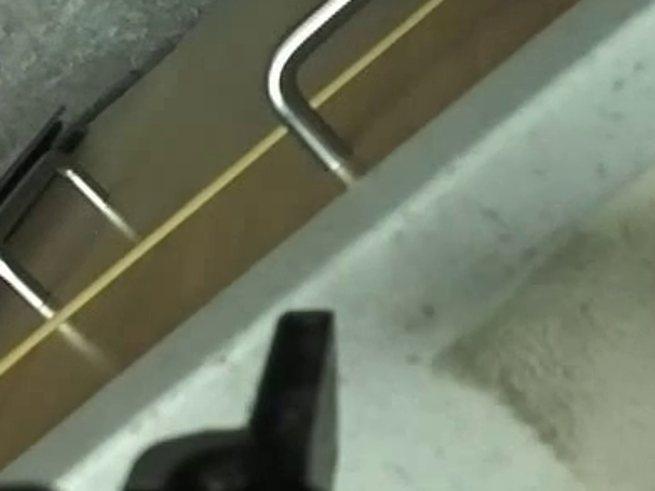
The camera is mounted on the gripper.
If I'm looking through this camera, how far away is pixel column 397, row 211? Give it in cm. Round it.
I'd say 18 centimeters.
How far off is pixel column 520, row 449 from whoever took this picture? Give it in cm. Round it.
The camera is 19 centimeters from pixel column 520, row 449.
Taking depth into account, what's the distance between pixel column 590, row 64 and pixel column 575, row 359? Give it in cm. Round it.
~5 centimeters
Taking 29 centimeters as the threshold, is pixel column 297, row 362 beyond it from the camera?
no
